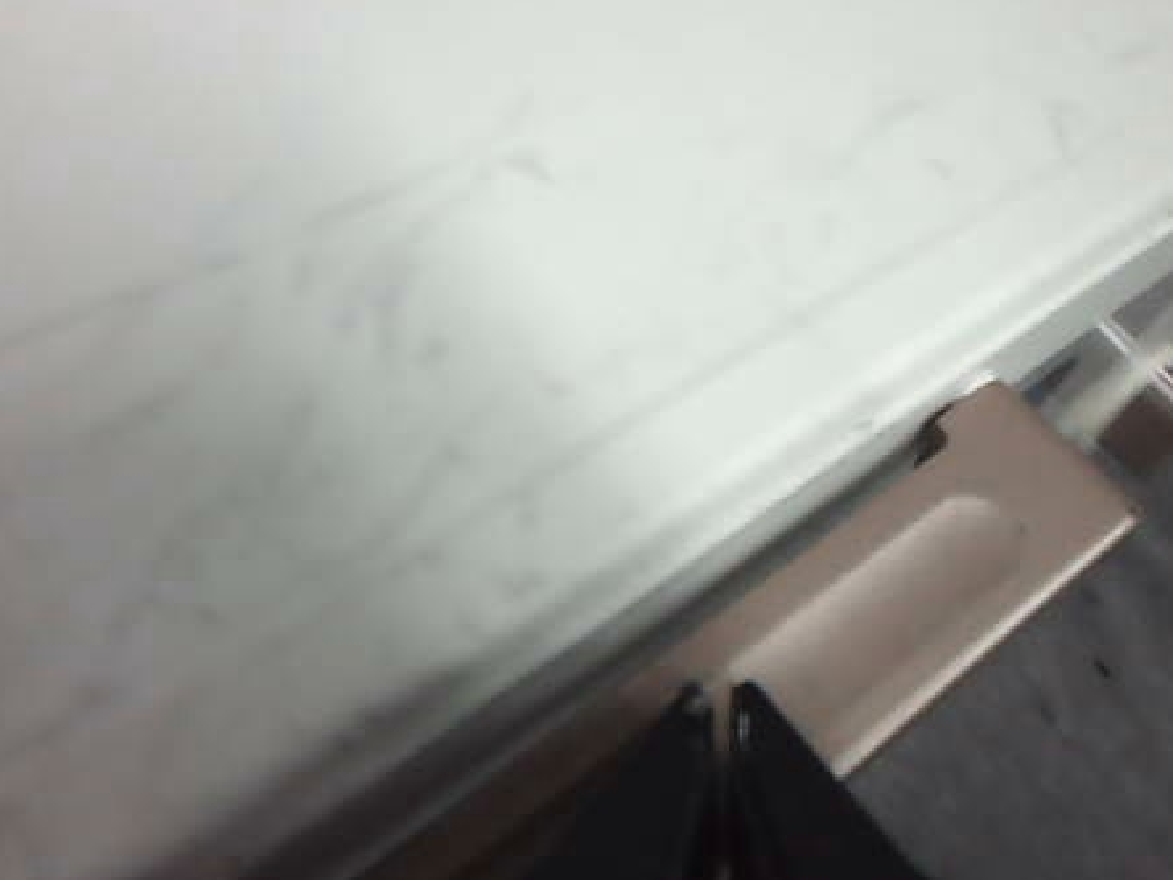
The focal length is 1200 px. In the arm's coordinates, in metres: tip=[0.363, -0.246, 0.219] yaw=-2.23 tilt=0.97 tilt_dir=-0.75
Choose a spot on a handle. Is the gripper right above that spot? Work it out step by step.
Handle: pixel (925, 590)
Going straight down, the gripper lands at: (722, 677)
Gap right in the image: about 0.024 m
Gap up in the image: about 0.011 m
Image right, in the arm's axes = (cos(yaw), sin(yaw)) = (cos(-2.23), sin(-2.23)) = (-0.612, -0.790)
Image up, in the arm's axes = (-sin(yaw), cos(yaw)) = (0.790, -0.612)
Move = gap right * image right + gap up * image up = 0.024 * (-0.612, -0.790) + 0.011 * (0.790, -0.612) = (-0.006, -0.026) m
Goal = tip + move = (0.363, -0.246) + (-0.006, -0.026) = (0.357, -0.272) m
Length of the move = sqrt((-0.006)^2 + (-0.026)^2) = 0.027 m
Lined up (within 0.02 m)? 0.027 >= 0.02, so no
